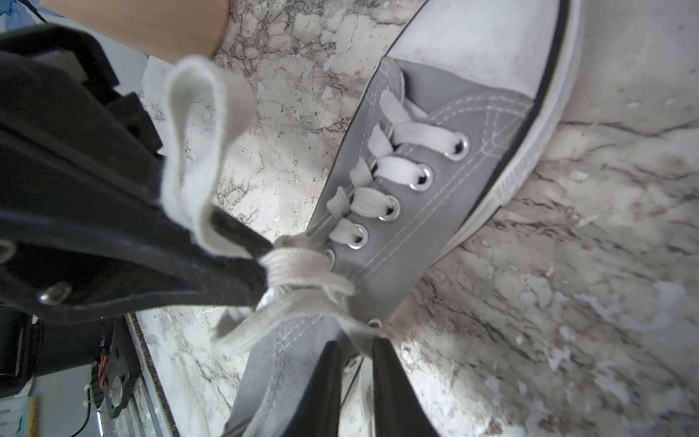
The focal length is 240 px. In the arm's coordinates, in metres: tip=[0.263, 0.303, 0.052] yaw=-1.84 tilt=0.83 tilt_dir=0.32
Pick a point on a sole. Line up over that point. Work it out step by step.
Sole: pixel (554, 93)
Spot straight below the gripper: (354, 355)
Error right in the image ≈ 0.074 m
Error up in the image ≈ 0.089 m
Image right, in the arm's axes = (cos(yaw), sin(yaw)) = (cos(-1.84), sin(-1.84)) = (-0.266, -0.964)
Image up, in the arm's axes = (-sin(yaw), cos(yaw)) = (0.964, -0.266)
Move = error right × image right + error up × image up = 0.074 × (-0.266, -0.964) + 0.089 × (0.964, -0.266) = (0.066, -0.095) m
Target = tip + move = (0.263, 0.303) + (0.066, -0.095) = (0.329, 0.208) m
Length of the move = √(0.066² + (-0.095)²) = 0.116 m
Lined up before moving (within 0.02 m)? 0.116 ≥ 0.02, so no
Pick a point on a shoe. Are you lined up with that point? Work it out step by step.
Shoe: pixel (469, 88)
Spot straight below the gripper: (354, 355)
Error right in the image ≈ 0.048 m
Error up in the image ≈ 0.091 m
Image right, in the arm's axes = (cos(yaw), sin(yaw)) = (cos(-1.84), sin(-1.84)) = (-0.266, -0.964)
Image up, in the arm's axes = (-sin(yaw), cos(yaw)) = (0.964, -0.266)
Move = error right × image right + error up × image up = 0.048 × (-0.266, -0.964) + 0.091 × (0.964, -0.266) = (0.075, -0.070) m
Target = tip + move = (0.263, 0.303) + (0.075, -0.070) = (0.338, 0.233) m
Length of the move = √(0.075² + (-0.070)²) = 0.103 m
Lined up (within 0.02 m)? 0.103 ≥ 0.02, so no
